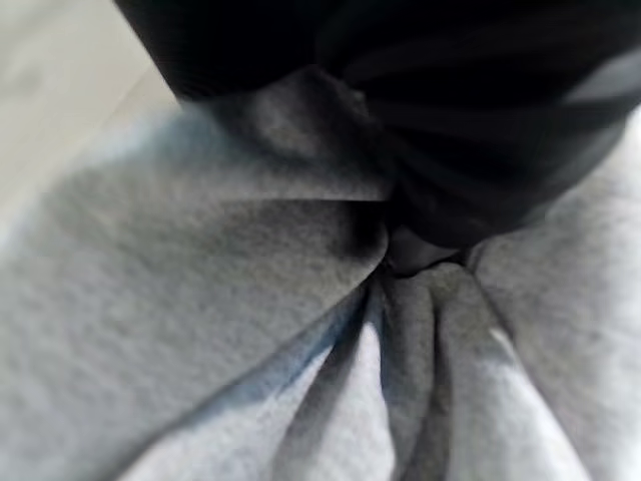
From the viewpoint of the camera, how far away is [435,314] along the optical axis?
85mm

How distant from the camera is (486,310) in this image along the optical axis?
0.259ft

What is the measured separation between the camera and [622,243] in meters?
0.08

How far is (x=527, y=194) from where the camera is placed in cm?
6.8

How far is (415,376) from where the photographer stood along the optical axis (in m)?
0.08

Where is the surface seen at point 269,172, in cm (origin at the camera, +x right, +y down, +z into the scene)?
(-1.3, -2.0, 7.2)

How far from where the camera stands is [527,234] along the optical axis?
8.0 cm

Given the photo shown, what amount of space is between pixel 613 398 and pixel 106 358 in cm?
10.9

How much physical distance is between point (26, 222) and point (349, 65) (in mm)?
67

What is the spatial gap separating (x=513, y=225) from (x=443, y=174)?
0.91 inches

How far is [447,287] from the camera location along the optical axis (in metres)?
0.08

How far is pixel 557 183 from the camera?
0.07 m

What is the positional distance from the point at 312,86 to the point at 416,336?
2.63 inches

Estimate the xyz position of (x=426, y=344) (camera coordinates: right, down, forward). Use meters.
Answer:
(0.026, 0.022, 0.082)

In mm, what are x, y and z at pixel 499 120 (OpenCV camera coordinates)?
(30, -24, 55)

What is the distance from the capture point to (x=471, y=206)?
73 millimetres

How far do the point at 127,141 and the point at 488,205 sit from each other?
7.9 centimetres

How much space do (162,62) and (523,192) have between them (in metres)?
0.09
